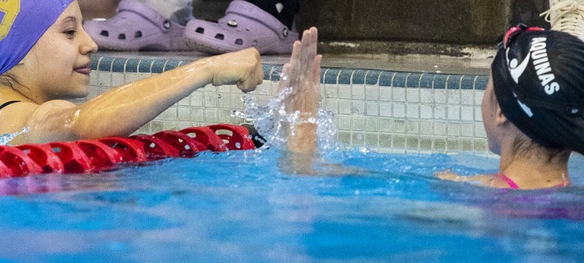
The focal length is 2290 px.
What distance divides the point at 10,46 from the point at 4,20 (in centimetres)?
9

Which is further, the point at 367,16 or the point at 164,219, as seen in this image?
the point at 367,16

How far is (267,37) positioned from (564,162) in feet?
14.9

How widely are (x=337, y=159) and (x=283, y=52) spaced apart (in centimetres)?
311

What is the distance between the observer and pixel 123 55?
405 inches

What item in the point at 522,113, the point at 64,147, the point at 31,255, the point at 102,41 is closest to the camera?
the point at 31,255

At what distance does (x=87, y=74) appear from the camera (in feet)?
25.3

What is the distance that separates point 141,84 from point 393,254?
228 centimetres

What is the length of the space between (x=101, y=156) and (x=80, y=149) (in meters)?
0.13

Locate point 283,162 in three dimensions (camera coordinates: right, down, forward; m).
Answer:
(-0.03, 0.10, 7.40)

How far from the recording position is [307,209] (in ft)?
19.9

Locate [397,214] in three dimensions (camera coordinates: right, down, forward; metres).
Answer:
(0.27, 0.21, 5.90)

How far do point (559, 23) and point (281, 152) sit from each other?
4.88ft

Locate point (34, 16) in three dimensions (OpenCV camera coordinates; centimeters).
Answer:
(-83, -37, 739)

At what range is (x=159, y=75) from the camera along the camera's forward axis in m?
7.18

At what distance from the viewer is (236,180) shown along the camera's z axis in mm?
6883

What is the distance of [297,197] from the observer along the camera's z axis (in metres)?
6.40

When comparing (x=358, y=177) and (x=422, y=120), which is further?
(x=422, y=120)

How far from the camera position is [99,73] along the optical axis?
31.5 ft

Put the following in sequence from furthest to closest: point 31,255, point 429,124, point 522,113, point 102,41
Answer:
point 102,41, point 429,124, point 522,113, point 31,255

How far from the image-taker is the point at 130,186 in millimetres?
6612

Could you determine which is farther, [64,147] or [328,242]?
[64,147]

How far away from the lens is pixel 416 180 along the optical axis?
6.86 meters
